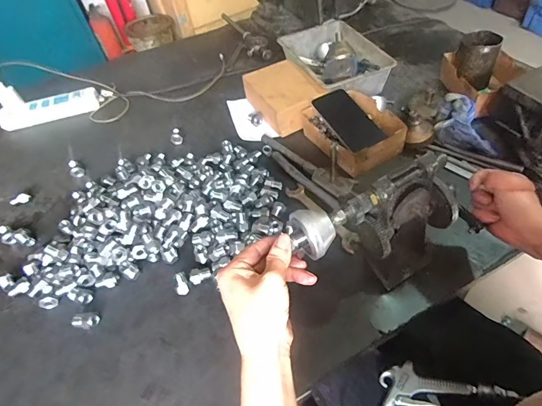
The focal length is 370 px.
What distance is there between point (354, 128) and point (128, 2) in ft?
7.569

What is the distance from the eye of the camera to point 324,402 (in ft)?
2.075

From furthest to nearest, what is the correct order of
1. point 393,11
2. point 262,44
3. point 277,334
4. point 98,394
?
point 393,11, point 262,44, point 98,394, point 277,334

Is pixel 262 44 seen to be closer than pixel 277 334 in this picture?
No

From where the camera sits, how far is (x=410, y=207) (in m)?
0.422

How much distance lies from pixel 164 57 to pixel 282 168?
64.1 centimetres

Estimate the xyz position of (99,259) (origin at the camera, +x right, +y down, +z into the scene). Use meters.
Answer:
(-0.258, 0.087, 0.578)

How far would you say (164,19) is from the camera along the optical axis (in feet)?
7.471

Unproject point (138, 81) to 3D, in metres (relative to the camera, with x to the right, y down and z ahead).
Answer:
(-0.376, -0.348, 1.103)

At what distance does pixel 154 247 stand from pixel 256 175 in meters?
0.212

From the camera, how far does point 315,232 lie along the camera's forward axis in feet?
1.187

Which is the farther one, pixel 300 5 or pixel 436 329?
pixel 300 5

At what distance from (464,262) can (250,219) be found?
13.14 inches

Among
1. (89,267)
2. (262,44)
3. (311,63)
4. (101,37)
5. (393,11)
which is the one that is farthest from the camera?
(101,37)

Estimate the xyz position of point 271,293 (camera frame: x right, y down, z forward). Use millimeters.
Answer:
(2, 81, 325)

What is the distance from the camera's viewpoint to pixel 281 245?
0.360m

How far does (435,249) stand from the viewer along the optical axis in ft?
1.719

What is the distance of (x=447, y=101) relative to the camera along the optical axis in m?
0.647

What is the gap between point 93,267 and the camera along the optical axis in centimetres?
57.2

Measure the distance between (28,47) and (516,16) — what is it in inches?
109.31

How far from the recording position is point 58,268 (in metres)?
0.578

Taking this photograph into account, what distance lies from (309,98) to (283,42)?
0.811 feet

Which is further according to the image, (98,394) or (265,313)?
(98,394)
